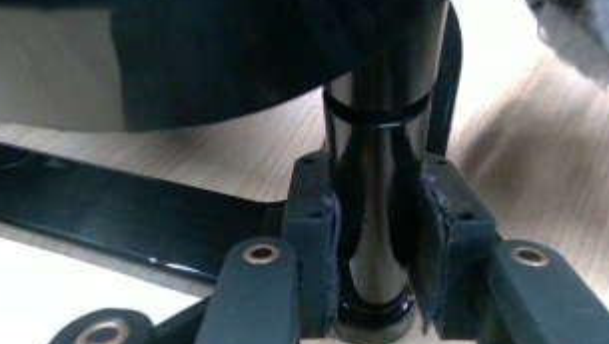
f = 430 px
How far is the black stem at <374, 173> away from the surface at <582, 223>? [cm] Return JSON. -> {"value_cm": 9.0}
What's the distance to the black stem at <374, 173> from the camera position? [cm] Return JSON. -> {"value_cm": 7.5}
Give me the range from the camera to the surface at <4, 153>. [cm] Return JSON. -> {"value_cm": 14.8}
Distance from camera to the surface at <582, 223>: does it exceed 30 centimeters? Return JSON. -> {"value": false}
